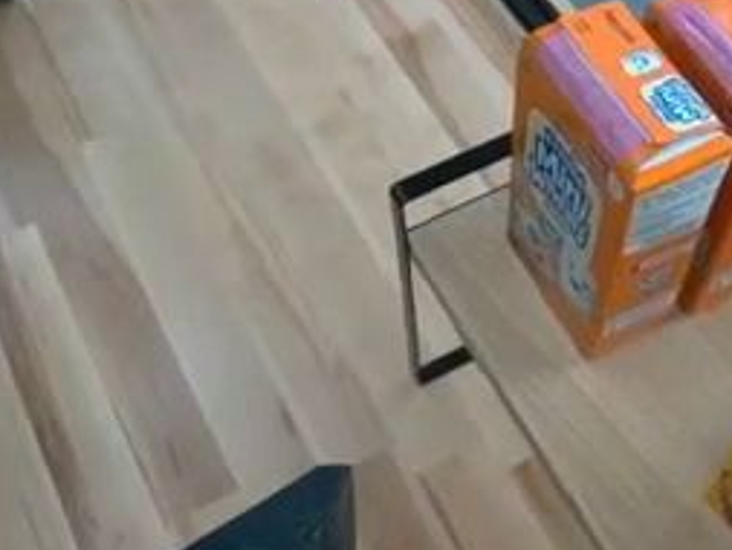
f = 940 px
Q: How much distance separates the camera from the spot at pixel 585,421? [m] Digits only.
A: 0.372
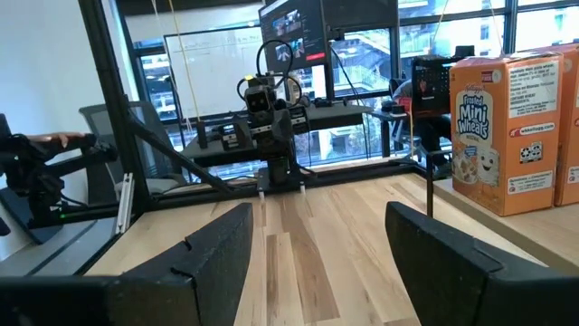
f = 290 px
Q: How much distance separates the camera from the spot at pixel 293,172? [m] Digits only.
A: 0.816
